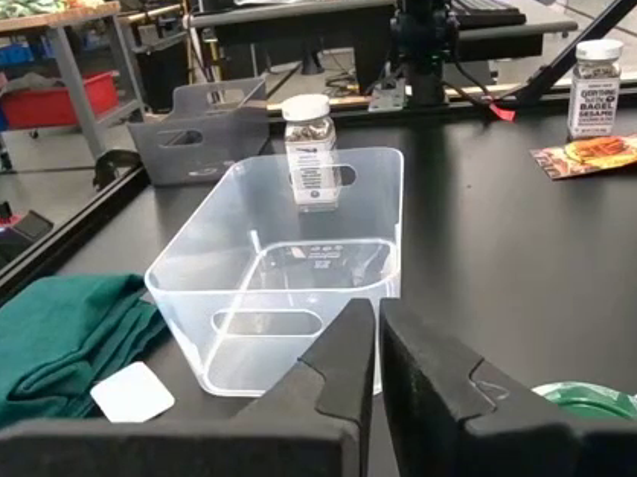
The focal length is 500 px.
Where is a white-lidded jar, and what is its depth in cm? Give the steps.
Pixel: (595, 87)
Edge pixels: (589, 136), (600, 39)
Size in the image = √((600 − 589)² + (136 − 39)²) = 98 px
Actual size ≈ 10.5 cm
Distance = focal length × actual size / size in the image = 500 × 10.5 / 98 = 53.6 cm
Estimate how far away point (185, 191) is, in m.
0.596
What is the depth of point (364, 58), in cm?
104.4
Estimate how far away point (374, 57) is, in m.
1.036
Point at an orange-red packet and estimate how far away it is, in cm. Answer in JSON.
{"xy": [592, 156], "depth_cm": 51.9}
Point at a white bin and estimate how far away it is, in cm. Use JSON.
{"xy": [262, 265], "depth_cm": 41.9}
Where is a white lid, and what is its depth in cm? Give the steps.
Pixel: (304, 107)
Edge pixels: (282, 108), (329, 108)
Size in the image = 329 − 282 = 47 px
Actual size ≈ 4.5 cm
Distance = focal length × actual size / size in the image = 500 × 4.5 / 47 = 47.9 cm
